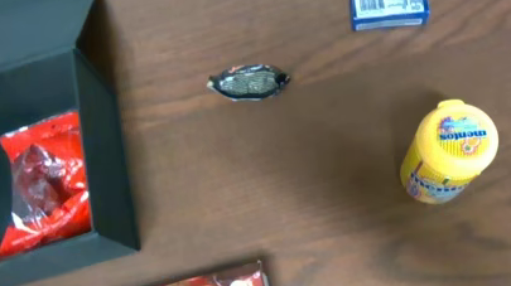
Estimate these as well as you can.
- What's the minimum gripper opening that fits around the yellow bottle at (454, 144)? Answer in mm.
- It measures about 54 mm.
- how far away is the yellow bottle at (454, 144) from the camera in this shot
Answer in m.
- The yellow bottle at (454, 144) sits about 0.290 m away.
